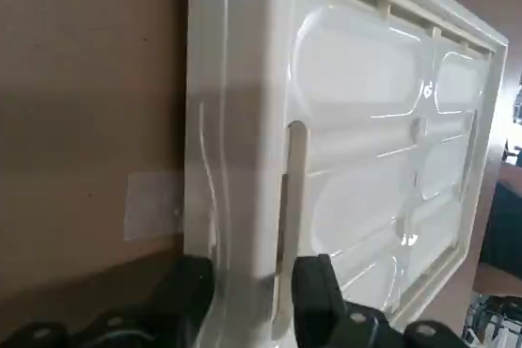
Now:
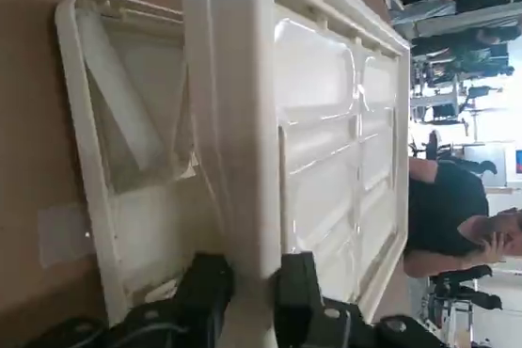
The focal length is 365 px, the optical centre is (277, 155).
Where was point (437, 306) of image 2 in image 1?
[484, 318]
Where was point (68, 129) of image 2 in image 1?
[177, 81]
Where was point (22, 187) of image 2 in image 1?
[117, 145]
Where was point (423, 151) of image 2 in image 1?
[515, 156]
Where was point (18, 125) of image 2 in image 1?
[124, 68]
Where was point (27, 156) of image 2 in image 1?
[128, 108]
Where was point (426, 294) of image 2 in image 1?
[475, 303]
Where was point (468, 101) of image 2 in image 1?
out of view
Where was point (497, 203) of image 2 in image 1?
out of view
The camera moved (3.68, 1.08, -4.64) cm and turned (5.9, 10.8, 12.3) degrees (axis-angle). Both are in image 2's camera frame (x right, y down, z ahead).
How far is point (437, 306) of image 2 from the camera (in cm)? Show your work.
Match in image 1: (484, 318)
Lens distortion: small
Without the rotation = (484, 318) rotated by (-5.9, -10.8, -12.3) degrees = (439, 308)
Parallax in x = 439 - 437 = 2 px, too small to triangulate
Estimated depth ≈ 585.6 cm
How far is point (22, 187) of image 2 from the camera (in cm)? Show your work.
Match in image 1: (117, 145)
Lens distortion: small
Without the rotation = (117, 145) rotated by (-5.9, -10.8, -12.3) degrees = (31, 230)
Parallax in y = 230 - 187 = 43 px
Pixels from centre = 230 - 155 = 75 px
Depth = (focal length · move down - pixels from centre · move ahead) / parallax = (365 · 1.08 - 75 · (-4.64)) / 43 = (394.2 - (-348)) / 43 = 742.2 / 43 = 17.3 cm
